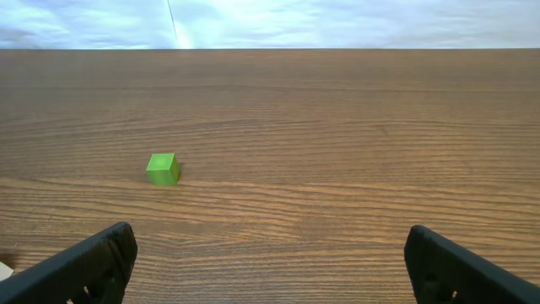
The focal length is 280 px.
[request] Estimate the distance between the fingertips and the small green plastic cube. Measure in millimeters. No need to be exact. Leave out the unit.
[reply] 240
